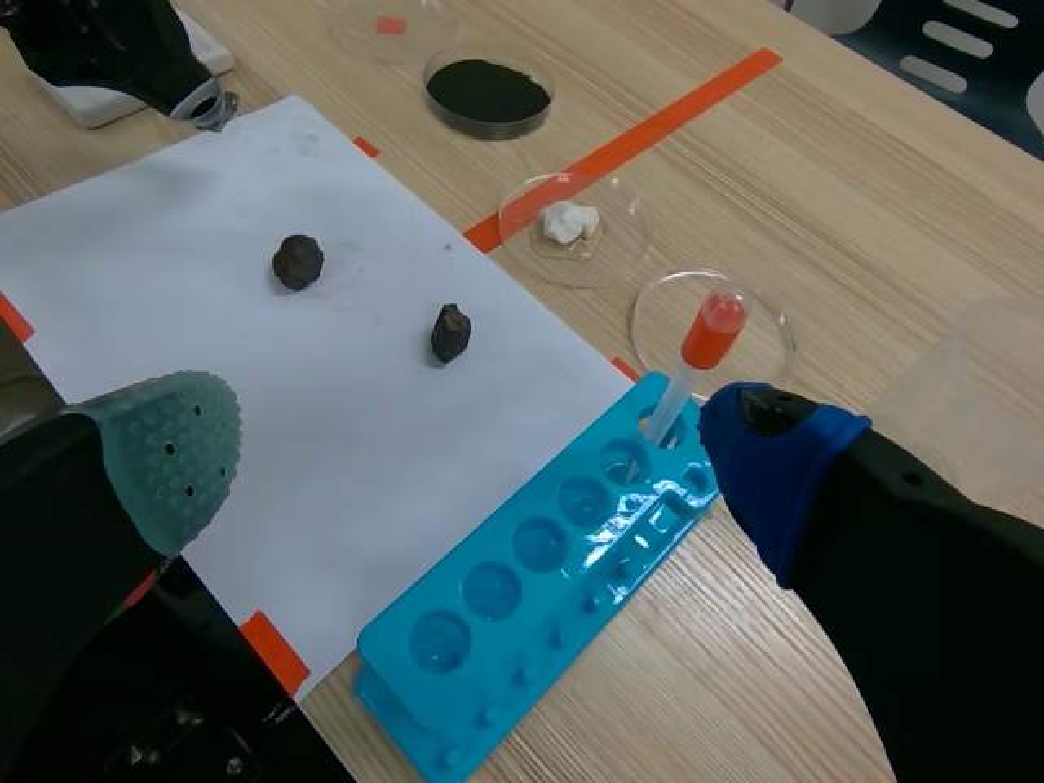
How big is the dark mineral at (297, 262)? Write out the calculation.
Physical size: about 2.7 cm
Edges: (280, 280), (317, 243)
Size in pixels = sqrt((317 - 280)^2 + (280 - 243)^2) = 52 px
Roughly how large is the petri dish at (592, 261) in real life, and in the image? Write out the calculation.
Physical size: about 9.2 cm
Edges: (500, 224), (651, 236)
Size in pixels = sqrt((651 - 500)^2 + (236 - 224)^2) = 151 px
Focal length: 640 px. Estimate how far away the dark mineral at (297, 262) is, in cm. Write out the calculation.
Distance from the camera = focal length * physical size / size in pixels = 640 * 2.7 / 52 = 33.2 cm
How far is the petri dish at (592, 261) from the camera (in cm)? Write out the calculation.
Distance from the camera = focal length * physical size / size in pixels = 640 * 9.2 / 151 = 39.0 cm
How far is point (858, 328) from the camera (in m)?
0.37
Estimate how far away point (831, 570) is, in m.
0.09
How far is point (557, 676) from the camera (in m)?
0.25
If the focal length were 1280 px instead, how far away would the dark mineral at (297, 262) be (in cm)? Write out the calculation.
Distance from the camera = focal length * physical size / size in pixels = 1280 * 2.7 / 52 = 66.5 cm
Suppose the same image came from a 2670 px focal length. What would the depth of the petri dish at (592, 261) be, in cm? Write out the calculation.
Distance from the camera = focal length * physical size / size in pixels = 2670 * 9.2 / 151 = 162.7 cm
